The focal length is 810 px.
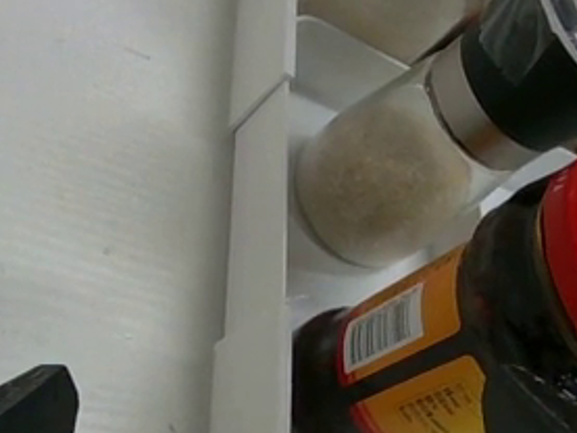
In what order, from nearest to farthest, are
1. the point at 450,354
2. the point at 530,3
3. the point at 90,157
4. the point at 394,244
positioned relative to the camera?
the point at 450,354 → the point at 530,3 → the point at 90,157 → the point at 394,244

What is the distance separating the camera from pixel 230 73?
1.137 feet

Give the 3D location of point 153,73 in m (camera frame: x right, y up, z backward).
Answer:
(-0.052, 0.055, -0.322)

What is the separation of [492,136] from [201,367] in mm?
124

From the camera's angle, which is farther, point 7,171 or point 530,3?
point 7,171

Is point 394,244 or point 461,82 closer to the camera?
point 461,82

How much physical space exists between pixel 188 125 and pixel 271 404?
0.129m

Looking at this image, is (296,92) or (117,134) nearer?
(117,134)

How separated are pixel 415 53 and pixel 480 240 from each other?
0.159 metres

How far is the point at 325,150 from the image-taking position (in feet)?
1.034

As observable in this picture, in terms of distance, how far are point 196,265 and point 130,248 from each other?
0.084 ft

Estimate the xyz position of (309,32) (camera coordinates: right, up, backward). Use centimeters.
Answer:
(0.8, 7.2, -33.0)

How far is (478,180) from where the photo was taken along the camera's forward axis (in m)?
0.288

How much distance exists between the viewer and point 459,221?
0.360 meters

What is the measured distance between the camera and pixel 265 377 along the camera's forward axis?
0.244 m

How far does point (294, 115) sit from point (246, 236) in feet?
0.262

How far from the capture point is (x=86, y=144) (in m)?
0.289

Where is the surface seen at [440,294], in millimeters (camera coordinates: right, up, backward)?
(40, -21, -215)

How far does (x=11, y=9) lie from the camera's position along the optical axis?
29.7 centimetres

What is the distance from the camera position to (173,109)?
12.60 inches

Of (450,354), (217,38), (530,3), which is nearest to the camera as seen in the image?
(450,354)

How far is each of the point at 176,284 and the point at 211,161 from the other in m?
0.057

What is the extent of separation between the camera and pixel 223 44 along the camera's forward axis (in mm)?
352
